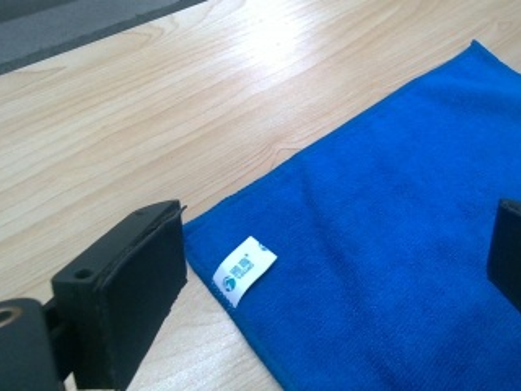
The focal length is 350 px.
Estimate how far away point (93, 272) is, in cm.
6.1
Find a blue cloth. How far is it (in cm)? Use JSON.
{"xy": [373, 313], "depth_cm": 18.5}
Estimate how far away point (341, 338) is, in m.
0.179
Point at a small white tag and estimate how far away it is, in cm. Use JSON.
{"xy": [246, 264], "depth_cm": 18.9}
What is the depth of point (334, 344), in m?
0.177
